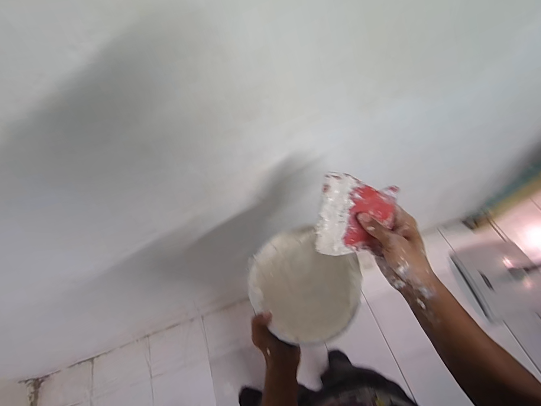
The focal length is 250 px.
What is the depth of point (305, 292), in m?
0.419
